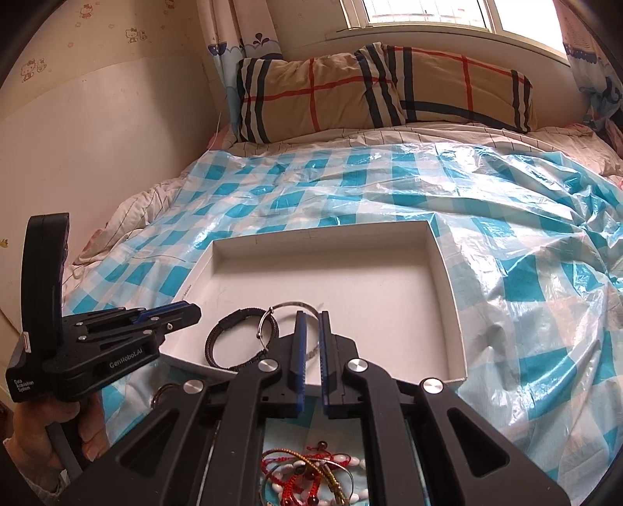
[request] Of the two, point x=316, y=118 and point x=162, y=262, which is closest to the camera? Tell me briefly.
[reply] Point x=162, y=262 is in front.
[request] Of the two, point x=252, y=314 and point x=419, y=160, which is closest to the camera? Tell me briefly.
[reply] Point x=252, y=314 is in front.
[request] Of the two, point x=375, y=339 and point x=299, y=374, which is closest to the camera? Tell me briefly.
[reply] Point x=299, y=374 is in front.
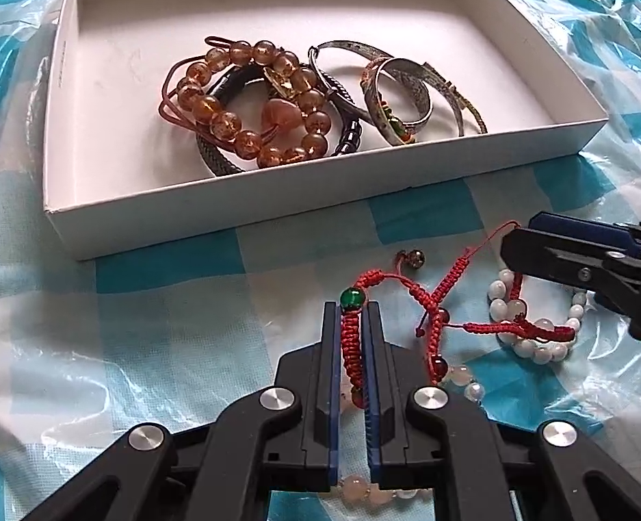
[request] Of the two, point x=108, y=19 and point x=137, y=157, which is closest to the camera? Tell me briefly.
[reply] Point x=137, y=157 is in front.
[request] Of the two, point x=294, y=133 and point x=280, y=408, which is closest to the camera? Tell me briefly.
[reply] Point x=280, y=408 is in front.
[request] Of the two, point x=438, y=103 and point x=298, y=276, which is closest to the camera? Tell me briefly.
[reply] Point x=298, y=276 is in front.
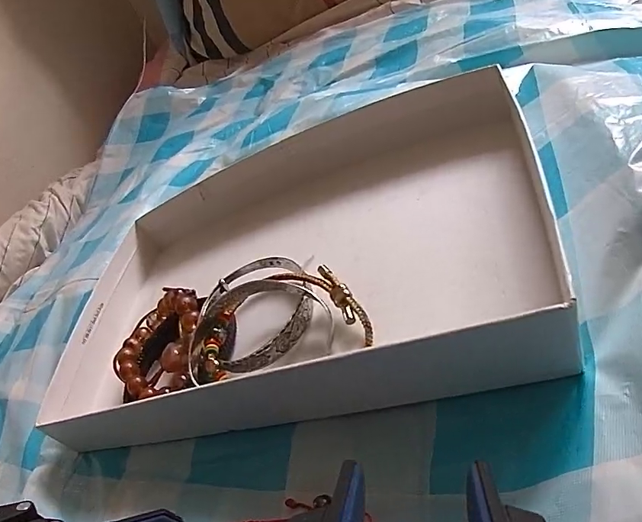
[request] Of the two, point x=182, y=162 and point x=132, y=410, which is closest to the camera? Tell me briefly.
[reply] Point x=132, y=410 is in front.
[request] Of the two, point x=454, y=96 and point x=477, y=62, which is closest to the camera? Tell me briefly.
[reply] Point x=454, y=96 is in front.
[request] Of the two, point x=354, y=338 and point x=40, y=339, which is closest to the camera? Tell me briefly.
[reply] Point x=354, y=338 is in front.
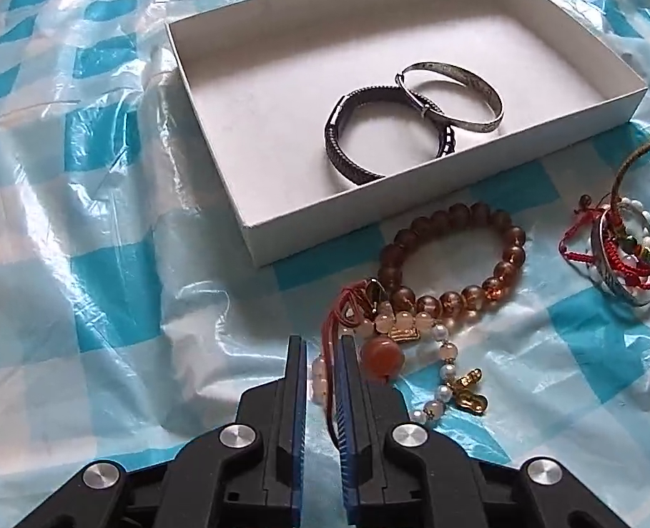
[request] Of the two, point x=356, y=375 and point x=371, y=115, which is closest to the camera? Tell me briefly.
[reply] Point x=356, y=375 is in front.
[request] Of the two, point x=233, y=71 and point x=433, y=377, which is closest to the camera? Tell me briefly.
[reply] Point x=433, y=377 is in front.
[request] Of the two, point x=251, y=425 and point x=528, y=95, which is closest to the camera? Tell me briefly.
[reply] Point x=251, y=425 is in front.
